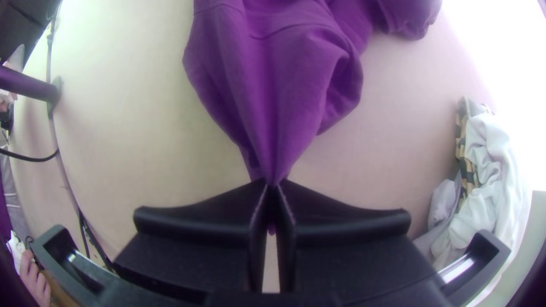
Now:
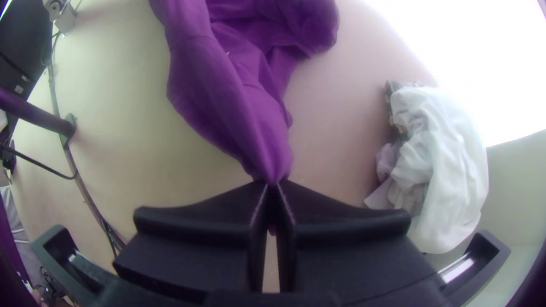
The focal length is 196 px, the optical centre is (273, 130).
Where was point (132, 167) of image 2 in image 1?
[113, 155]
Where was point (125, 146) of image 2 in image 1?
[108, 126]
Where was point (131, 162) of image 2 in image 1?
[112, 148]
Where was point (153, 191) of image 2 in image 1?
[135, 193]
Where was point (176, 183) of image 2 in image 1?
[165, 191]
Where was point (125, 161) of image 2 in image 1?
[106, 145]
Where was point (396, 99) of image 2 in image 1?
[475, 126]
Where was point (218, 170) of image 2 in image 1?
[227, 186]
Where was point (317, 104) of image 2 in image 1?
[386, 109]
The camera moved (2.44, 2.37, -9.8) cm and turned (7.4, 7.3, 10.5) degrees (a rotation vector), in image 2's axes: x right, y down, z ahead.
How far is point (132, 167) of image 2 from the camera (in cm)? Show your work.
Same point in image 1: (113, 155)
Lens distortion: too large to triangulate
Estimated depth ≈ 22.3 cm
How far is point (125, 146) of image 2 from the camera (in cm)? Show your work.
Same point in image 1: (108, 126)
Lens distortion: too large to triangulate
Estimated depth ≈ 22.6 cm
